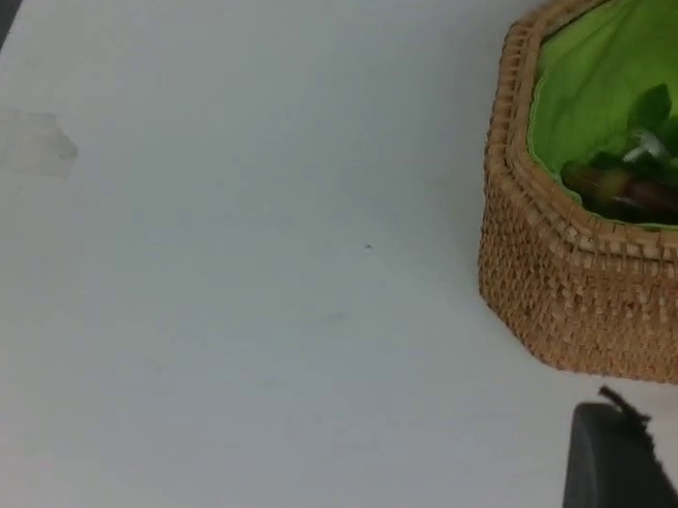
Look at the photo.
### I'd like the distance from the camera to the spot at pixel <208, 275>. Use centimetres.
51.1

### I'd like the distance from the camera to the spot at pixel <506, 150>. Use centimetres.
38.5

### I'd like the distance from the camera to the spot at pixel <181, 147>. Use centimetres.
55.6

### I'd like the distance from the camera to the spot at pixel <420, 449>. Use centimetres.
44.9

